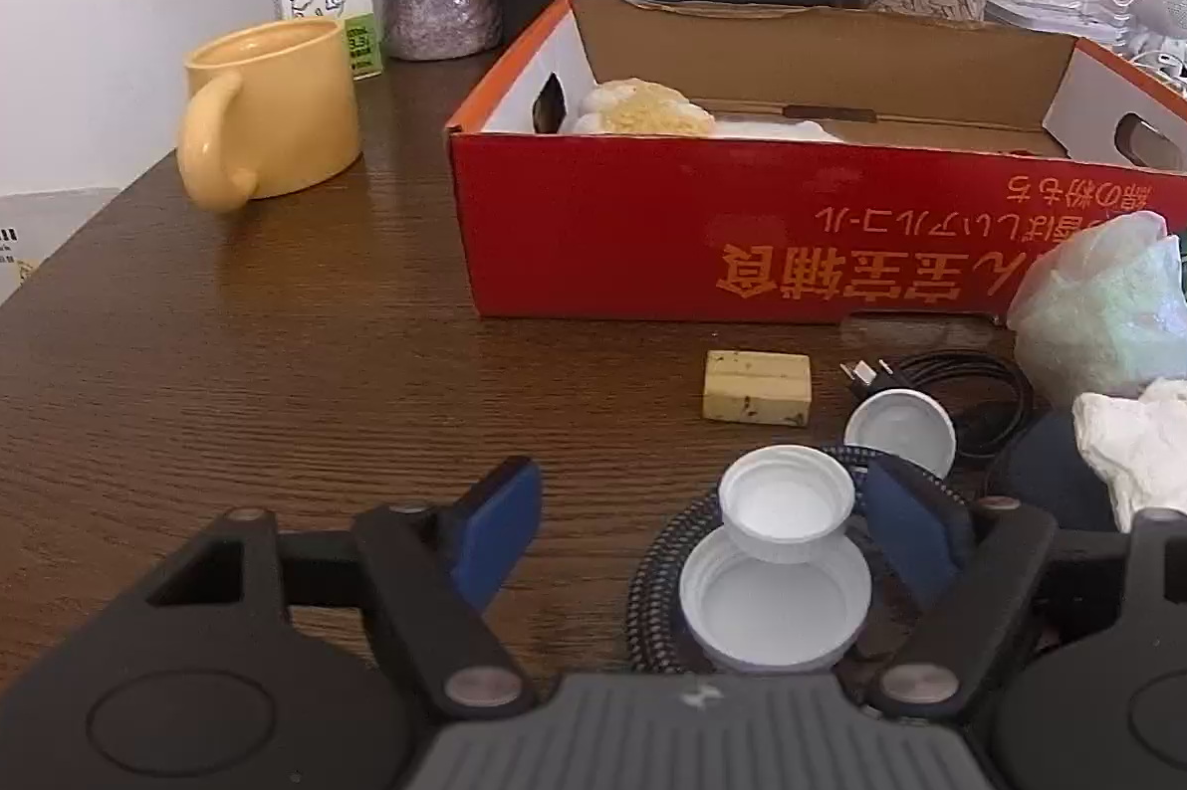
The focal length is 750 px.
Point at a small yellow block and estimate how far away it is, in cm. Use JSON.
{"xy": [755, 387], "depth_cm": 21.3}
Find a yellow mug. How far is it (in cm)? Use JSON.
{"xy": [268, 122], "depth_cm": 31.6}
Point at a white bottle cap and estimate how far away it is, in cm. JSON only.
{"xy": [783, 494], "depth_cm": 16.0}
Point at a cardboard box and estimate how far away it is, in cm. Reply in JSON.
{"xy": [909, 226], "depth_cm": 23.5}
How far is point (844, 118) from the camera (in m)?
0.438
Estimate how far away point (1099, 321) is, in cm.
17.5
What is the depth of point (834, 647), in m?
0.136
